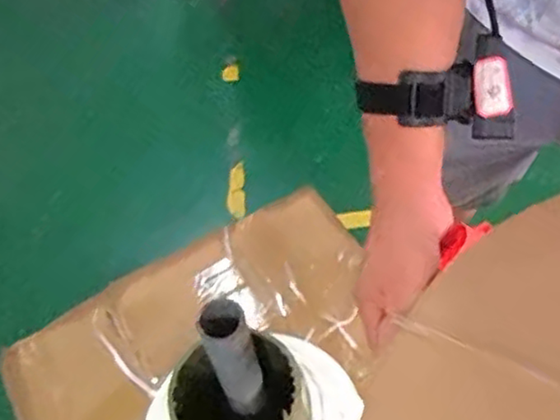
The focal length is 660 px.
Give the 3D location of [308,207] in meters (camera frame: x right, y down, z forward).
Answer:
(0.042, -0.004, 0.970)

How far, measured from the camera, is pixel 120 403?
2.887 ft

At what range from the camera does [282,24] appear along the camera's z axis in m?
1.68

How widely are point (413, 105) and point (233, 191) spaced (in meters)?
1.00

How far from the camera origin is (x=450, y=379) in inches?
15.46

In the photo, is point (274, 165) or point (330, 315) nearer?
point (330, 315)

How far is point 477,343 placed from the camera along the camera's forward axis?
393 mm

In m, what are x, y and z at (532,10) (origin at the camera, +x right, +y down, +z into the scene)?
(0.182, -0.144, 0.457)

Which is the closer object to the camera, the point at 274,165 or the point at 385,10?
the point at 385,10

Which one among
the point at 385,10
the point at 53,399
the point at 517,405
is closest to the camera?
the point at 517,405

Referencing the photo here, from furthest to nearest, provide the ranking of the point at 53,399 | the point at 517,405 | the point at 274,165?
the point at 274,165, the point at 53,399, the point at 517,405

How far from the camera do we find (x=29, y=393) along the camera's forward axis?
0.86 metres

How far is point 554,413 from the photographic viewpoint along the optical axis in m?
0.36

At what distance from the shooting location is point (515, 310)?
38.8 cm

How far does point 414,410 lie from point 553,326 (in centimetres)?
9.6

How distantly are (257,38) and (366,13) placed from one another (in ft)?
4.23

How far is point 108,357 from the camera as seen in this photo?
91.6 centimetres

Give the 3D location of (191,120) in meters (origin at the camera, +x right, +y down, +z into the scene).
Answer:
(-0.232, -0.236, 1.741)

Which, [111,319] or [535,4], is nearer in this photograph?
[535,4]

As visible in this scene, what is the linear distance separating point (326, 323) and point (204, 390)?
1.044ft

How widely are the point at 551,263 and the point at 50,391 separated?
2.273ft

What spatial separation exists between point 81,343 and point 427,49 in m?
0.68

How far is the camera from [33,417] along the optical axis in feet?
2.76
